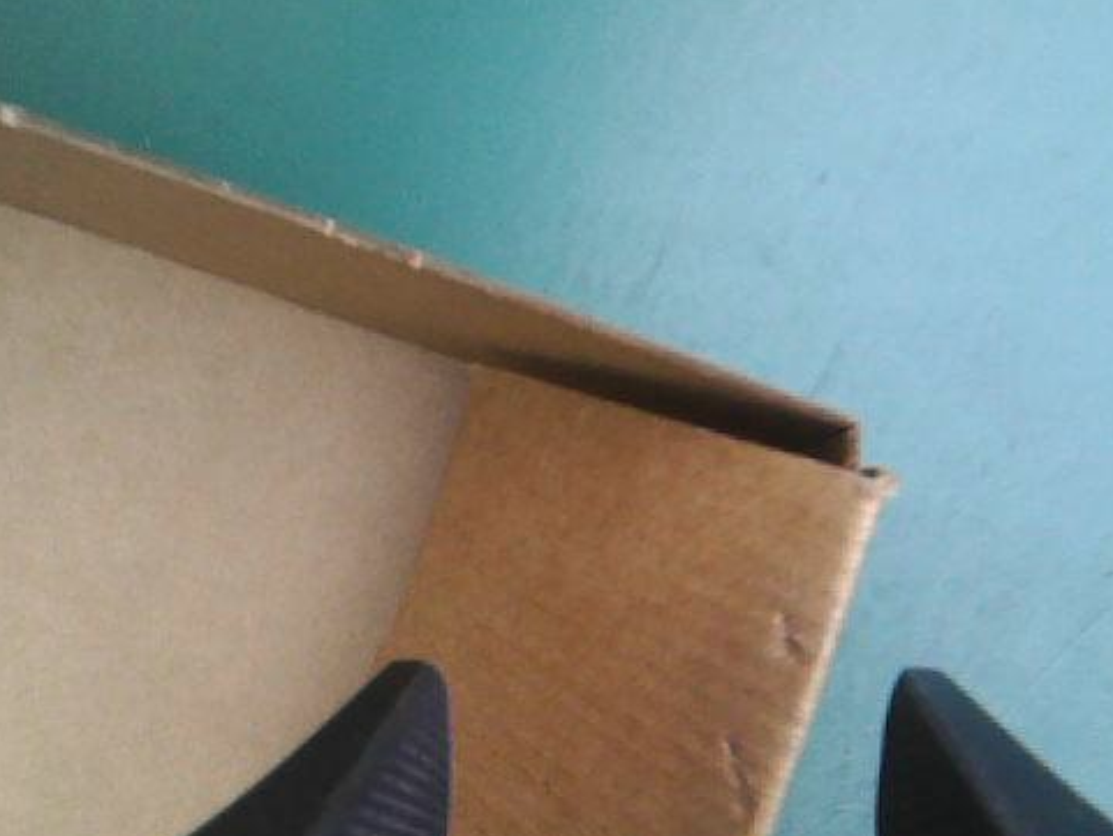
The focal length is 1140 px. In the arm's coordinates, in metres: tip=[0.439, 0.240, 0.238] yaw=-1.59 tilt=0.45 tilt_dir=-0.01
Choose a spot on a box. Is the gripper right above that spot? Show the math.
Box: pixel (246, 455)
Spot straight below the gripper: (658, 641)
Gap right in the picture ≈ -0.096 m
Gap up in the picture ≈ 0.041 m
Picture right, in the arm's axes = (cos(yaw), sin(yaw)) = (cos(-1.59), sin(-1.59)) = (-0.019, -1.000)
Picture up, in the arm's axes = (-sin(yaw), cos(yaw)) = (1.000, -0.019)
Move = gap right × picture right + gap up × picture up = -0.096 × (-0.019, -1.000) + 0.041 × (1.000, -0.019) = (0.043, 0.095) m
New position = tip + move = (0.439, 0.240) + (0.043, 0.095) = (0.482, 0.335) m
Length of the move = √(0.043² + 0.095²) = 0.104 m
Lined up (within 0.02 m)? 0.104 ≥ 0.02, so no
